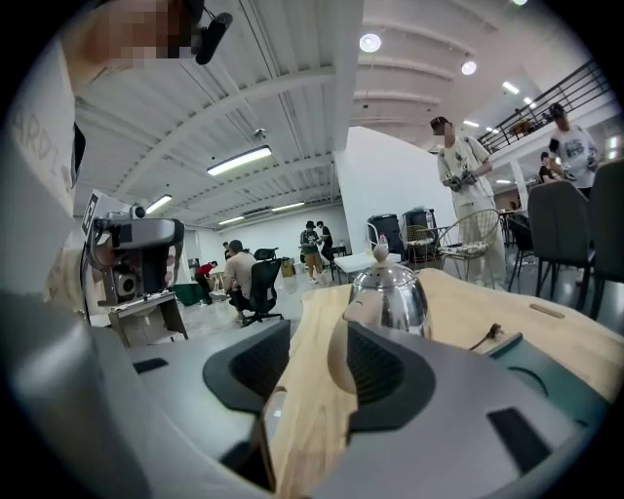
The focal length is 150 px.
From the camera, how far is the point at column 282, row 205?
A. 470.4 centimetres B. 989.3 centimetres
A.

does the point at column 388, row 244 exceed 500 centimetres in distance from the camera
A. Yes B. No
B.

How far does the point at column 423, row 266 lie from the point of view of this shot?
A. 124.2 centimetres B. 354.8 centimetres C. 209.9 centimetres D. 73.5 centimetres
C.

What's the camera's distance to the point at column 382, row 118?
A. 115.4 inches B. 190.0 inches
B.

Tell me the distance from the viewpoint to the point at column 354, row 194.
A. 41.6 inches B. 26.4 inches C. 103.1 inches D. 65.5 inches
C.

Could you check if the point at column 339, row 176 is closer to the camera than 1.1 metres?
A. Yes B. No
B.

